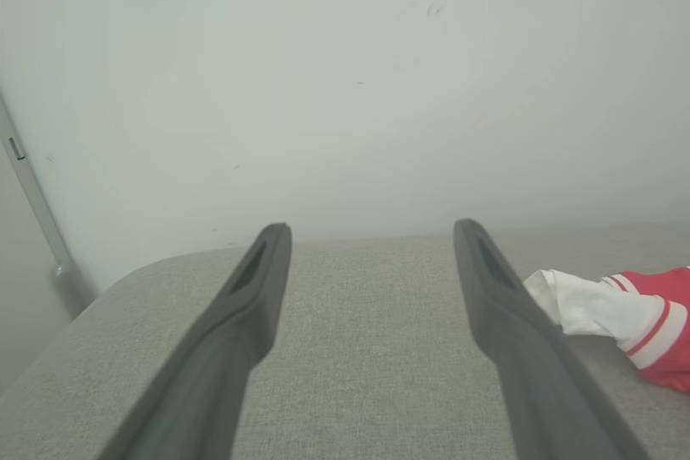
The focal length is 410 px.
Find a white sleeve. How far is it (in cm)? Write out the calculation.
Pixel: (585, 306)
Opposite edges: (584, 334), (597, 283)
Size in the image = sqrt((597 - 584)^2 + (334 - 283)^2) = 53 px
Real size: about 3.6 cm
Distance from the camera = focal length * real size / size in the image = 410 * 3.6 / 53 = 27.8 cm
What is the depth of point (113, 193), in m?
0.666
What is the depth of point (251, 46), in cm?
57.1
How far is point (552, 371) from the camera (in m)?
0.064
